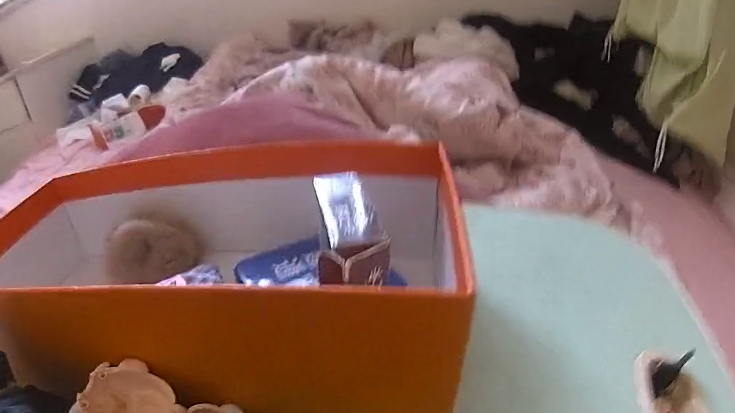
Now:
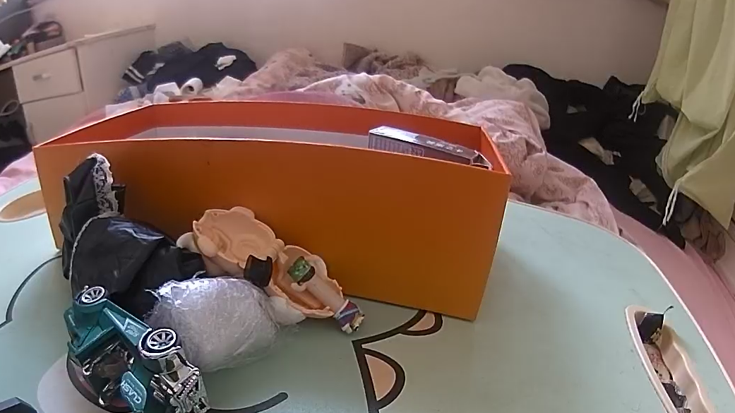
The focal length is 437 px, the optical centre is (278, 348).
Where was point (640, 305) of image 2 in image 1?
[654, 348]
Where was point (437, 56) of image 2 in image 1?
[388, 17]
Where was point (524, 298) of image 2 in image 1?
[509, 385]
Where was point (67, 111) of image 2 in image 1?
[19, 144]
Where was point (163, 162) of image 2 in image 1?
[33, 315]
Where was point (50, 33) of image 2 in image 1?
out of view
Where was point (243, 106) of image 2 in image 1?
[146, 165]
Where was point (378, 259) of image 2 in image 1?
[306, 404]
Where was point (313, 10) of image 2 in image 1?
out of view
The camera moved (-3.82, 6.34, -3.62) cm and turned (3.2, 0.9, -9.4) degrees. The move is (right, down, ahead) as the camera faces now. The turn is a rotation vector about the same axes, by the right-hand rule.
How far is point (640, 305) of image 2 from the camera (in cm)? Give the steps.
Same point in image 1: (654, 348)
Lens distortion: too large to triangulate
Depth ≈ 19.3 cm
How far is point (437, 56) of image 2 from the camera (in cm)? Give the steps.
Same point in image 1: (388, 17)
Lens distortion: too large to triangulate
Depth ≈ 102.8 cm
